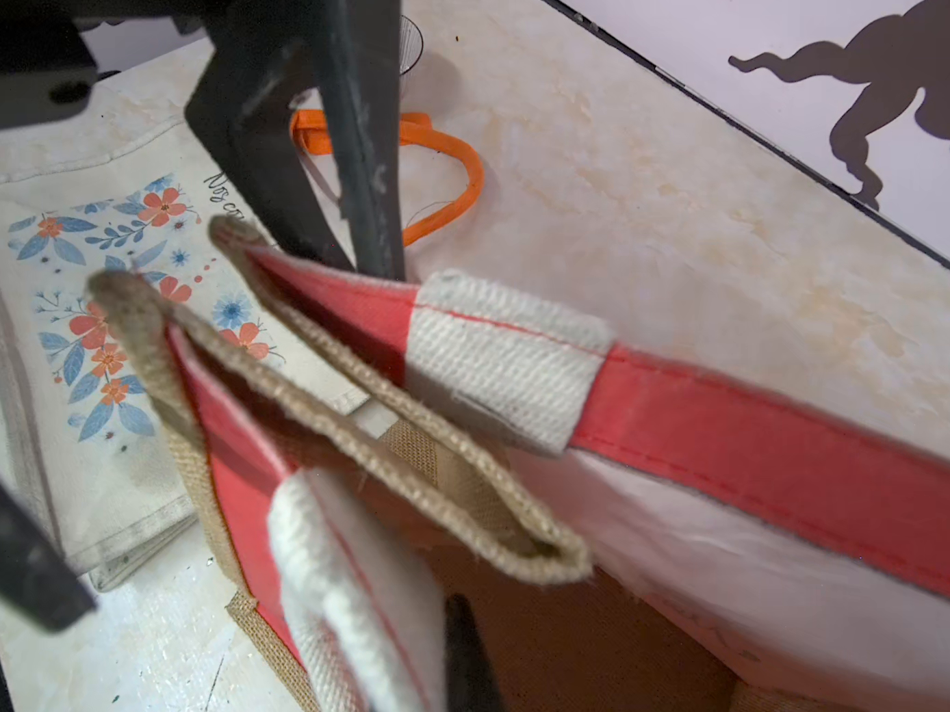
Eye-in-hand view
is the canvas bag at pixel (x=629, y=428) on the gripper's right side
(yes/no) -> yes
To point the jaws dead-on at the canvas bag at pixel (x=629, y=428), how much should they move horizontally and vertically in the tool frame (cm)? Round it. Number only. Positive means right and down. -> (4, -3)
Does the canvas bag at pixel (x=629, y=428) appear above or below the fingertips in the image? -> above
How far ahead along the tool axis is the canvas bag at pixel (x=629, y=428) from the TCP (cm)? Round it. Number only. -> 2
